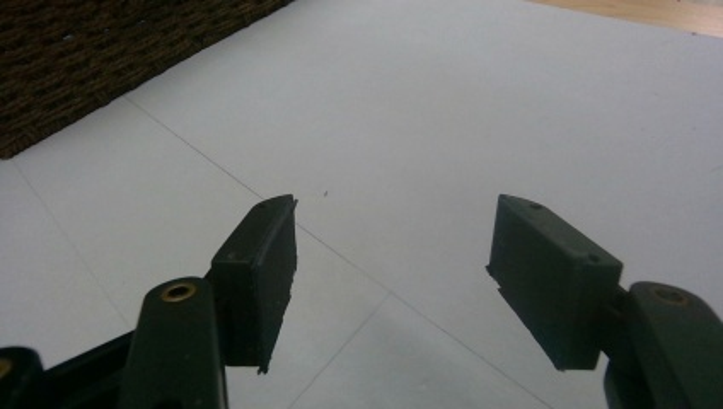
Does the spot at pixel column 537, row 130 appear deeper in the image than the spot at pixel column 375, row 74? no
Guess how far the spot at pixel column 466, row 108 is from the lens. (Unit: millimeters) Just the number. 248
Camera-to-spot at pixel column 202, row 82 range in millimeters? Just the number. 310
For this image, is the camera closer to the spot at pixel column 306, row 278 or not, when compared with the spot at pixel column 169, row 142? yes
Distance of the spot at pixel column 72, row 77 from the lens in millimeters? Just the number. 281
